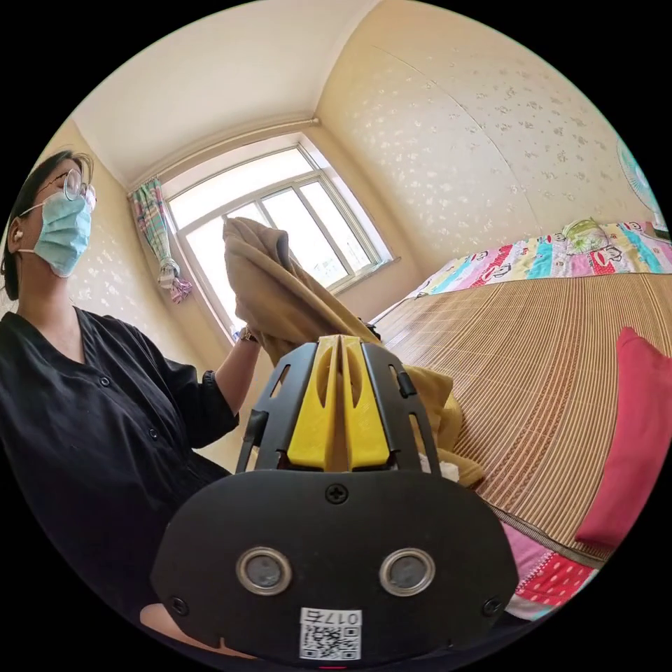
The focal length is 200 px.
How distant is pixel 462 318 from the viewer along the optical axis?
2.442 feet

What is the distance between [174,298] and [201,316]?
309 mm

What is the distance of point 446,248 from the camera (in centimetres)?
173.2

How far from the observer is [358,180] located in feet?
6.26

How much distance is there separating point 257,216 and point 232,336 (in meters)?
1.38

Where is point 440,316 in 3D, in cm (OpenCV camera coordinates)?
(54.5, -13.6, 90.0)

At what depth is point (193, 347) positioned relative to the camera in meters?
1.58

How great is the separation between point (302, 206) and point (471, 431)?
256.7cm

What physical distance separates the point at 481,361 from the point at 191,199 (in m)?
2.97

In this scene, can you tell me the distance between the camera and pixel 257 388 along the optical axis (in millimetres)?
1793

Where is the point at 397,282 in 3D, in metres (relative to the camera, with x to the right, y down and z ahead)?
(0.727, -0.682, 2.085)

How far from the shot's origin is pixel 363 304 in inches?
78.51

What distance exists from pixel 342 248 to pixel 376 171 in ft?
3.46

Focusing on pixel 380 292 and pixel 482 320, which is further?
pixel 380 292

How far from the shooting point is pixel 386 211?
6.655 feet

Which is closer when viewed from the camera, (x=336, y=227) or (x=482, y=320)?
(x=482, y=320)

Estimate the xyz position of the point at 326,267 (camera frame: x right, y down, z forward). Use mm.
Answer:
(-73, -864, 2162)

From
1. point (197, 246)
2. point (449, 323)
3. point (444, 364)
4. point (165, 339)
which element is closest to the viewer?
point (444, 364)

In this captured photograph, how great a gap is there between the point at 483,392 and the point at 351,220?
95.29 inches

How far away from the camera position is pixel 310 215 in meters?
2.05

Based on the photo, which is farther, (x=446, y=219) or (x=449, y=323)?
(x=446, y=219)

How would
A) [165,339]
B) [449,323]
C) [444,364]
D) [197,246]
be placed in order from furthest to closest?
1. [197,246]
2. [165,339]
3. [449,323]
4. [444,364]

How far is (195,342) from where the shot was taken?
62.53 inches
